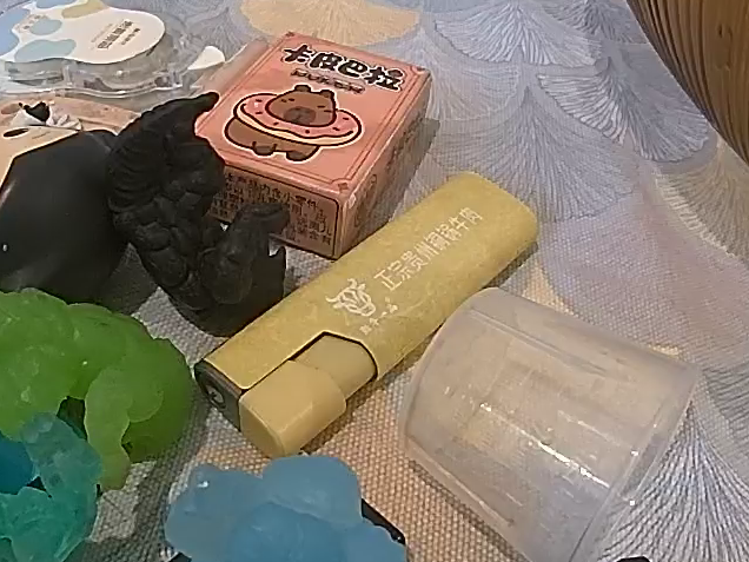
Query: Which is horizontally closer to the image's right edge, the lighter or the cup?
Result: The cup
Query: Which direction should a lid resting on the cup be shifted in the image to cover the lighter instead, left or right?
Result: Left
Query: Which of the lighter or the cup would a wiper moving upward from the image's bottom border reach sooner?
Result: The cup
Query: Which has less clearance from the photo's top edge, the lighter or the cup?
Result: The lighter
